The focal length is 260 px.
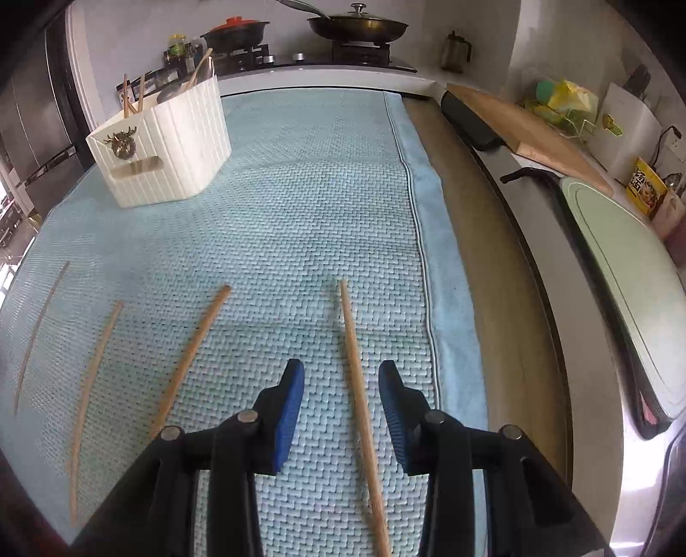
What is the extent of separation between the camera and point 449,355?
166 millimetres

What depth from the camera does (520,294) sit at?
0.195 meters

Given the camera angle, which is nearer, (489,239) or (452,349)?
(452,349)

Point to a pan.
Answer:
(355, 23)

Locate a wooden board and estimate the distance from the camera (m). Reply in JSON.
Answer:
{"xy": [532, 133], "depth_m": 0.242}

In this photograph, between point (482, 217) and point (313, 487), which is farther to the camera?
point (482, 217)

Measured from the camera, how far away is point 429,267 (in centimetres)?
20.6

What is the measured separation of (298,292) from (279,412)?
12.0 centimetres

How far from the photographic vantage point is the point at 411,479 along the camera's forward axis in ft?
0.408

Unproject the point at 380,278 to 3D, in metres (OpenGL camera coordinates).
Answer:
(0.032, 0.014, -0.200)

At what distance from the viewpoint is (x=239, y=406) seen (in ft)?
0.480

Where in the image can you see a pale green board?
[630, 274]

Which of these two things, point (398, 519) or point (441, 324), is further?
point (441, 324)

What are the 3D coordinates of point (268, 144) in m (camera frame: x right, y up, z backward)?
(-0.102, 0.219, -0.324)

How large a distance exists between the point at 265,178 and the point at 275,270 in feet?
0.437

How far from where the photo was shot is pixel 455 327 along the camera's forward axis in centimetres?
17.7

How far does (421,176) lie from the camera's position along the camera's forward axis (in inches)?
10.66

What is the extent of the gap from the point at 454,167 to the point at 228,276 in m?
0.307

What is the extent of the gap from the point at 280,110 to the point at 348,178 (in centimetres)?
29.7

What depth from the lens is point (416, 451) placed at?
0.065 meters
